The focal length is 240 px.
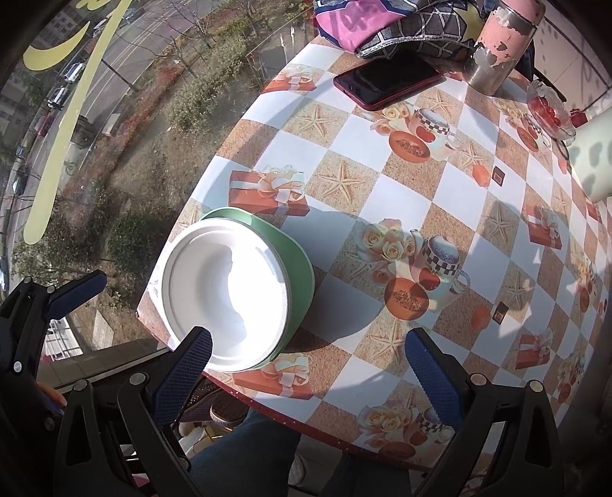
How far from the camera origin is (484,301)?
224 mm

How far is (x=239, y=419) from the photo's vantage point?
0.50 m

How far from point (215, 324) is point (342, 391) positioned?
0.16 m

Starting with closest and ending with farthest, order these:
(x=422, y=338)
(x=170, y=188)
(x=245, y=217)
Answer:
(x=422, y=338) → (x=245, y=217) → (x=170, y=188)

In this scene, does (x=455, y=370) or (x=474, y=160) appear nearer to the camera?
(x=455, y=370)

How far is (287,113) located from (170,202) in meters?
1.00

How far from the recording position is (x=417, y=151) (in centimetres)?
24.4

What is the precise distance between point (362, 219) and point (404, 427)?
10.34 inches

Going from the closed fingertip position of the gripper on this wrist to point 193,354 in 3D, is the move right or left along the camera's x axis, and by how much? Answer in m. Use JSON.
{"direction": "left", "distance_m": 0.052}

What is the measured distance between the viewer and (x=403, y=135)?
0.810 ft

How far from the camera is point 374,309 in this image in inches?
9.44

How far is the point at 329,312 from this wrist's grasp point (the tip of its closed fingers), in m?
0.12

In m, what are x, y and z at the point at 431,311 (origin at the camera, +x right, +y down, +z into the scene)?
(0.137, 0.056, 0.232)

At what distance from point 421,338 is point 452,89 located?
37.9 cm

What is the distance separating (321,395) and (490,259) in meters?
0.26

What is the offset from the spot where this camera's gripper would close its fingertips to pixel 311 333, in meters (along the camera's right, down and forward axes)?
(0.002, 0.042, 0.116)

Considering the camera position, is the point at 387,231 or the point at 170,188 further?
the point at 170,188

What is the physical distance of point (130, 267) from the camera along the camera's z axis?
100.7 centimetres

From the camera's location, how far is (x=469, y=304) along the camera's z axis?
0.23m

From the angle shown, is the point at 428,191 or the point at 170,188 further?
the point at 170,188

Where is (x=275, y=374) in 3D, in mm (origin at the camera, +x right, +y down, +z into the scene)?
(-38, 130, 245)

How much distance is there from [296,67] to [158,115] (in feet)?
4.61

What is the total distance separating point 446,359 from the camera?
7.7cm

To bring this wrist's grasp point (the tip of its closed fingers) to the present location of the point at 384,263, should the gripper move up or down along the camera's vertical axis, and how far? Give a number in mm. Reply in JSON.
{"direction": "up", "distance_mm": 33}

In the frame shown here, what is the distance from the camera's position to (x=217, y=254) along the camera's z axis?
0.23 meters

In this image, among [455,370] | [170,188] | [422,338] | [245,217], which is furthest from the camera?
[170,188]

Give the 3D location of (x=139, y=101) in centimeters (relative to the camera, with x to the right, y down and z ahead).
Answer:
(-128.2, -121.2, 112.8)
